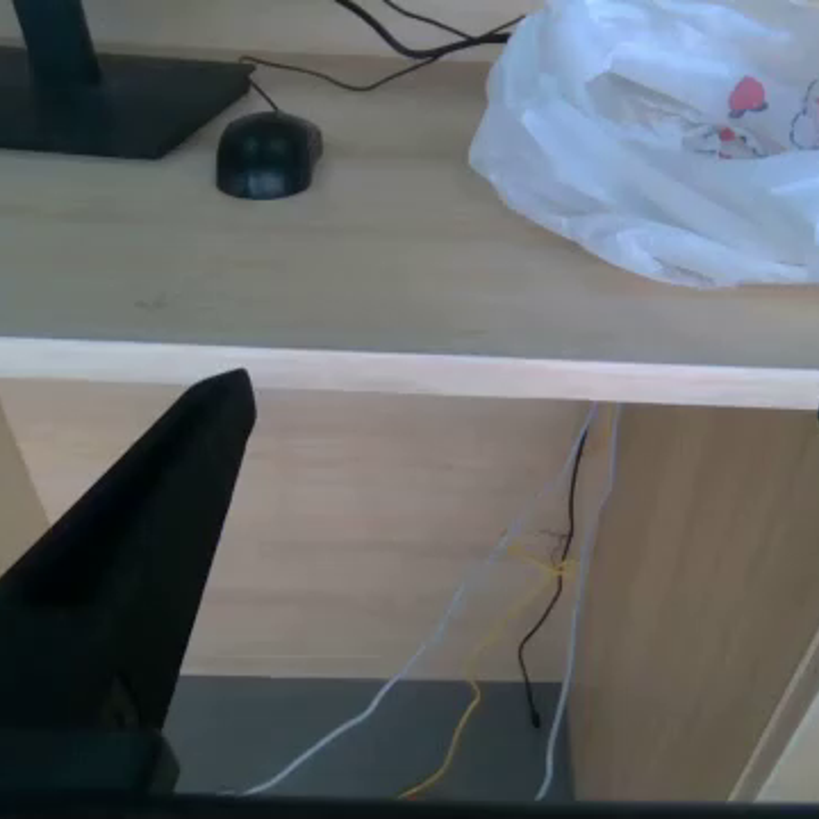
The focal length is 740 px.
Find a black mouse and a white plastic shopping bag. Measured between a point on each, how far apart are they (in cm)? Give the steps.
Black mouse: at (269, 149), depth ~ 39.4 cm
White plastic shopping bag: at (733, 137), depth ~ 50.2 cm
Offset across the image ~ 29.1 cm
Depth offset = 50.2 - 39.4 = 10.8 cm
Distance = sqrt(offset across the image**2 + depth offset**2) = sqrt(29.1**2 + 10.8**2) = 31.0 cm
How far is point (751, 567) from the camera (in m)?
0.51
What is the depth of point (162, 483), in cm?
9.6
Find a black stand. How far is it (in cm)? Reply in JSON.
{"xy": [62, 101], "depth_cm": 48.3}
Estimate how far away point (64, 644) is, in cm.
7.4
